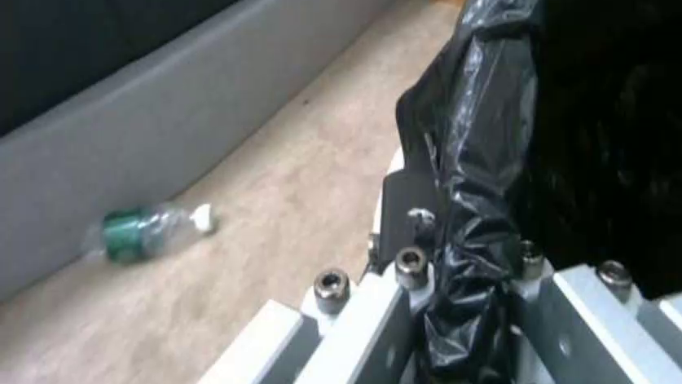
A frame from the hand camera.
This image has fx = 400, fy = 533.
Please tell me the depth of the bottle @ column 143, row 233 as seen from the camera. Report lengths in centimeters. 56.1
